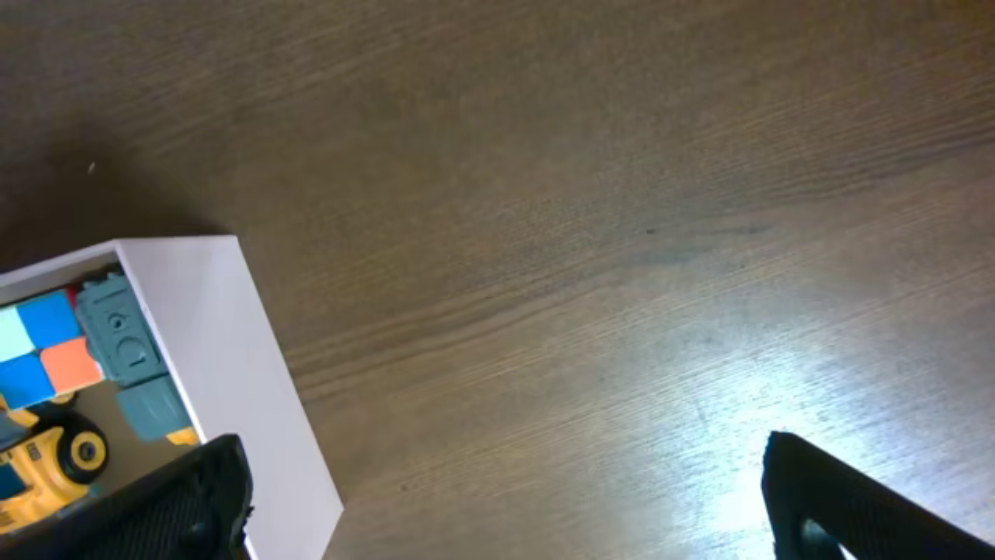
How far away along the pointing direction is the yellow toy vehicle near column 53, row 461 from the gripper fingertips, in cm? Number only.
13.2
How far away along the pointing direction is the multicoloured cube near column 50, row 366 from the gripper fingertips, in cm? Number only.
13.8
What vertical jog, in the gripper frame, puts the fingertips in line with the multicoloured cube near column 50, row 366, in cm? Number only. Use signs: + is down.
7.4
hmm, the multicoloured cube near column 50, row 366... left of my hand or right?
left
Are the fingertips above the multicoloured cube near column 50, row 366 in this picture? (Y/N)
N
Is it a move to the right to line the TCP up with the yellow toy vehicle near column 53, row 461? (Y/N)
N
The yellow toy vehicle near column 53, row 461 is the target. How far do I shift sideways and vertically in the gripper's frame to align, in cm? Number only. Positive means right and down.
[-23.9, 13.2]
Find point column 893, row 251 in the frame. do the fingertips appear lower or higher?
lower
